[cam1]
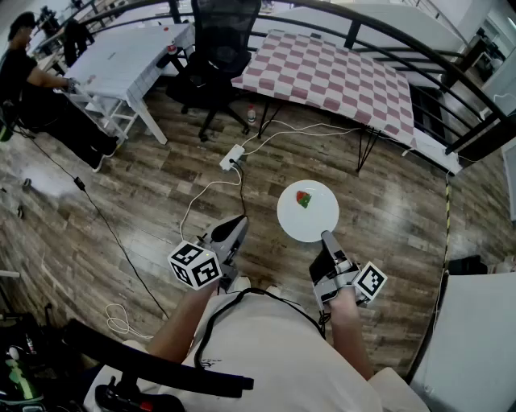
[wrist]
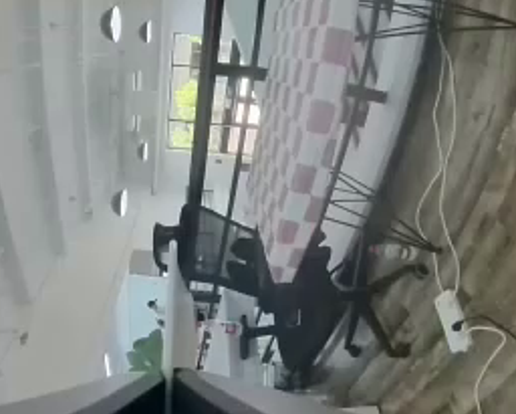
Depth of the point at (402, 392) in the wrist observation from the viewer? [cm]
138 cm
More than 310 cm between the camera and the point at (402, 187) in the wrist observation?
no
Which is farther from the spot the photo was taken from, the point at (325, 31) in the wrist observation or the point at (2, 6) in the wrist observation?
the point at (2, 6) in the wrist observation
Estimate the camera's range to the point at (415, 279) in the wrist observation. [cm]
147 cm
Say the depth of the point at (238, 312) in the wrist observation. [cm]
177 cm
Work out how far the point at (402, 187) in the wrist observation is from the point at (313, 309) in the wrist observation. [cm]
80 cm
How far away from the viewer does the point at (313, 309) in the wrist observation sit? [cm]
143 cm
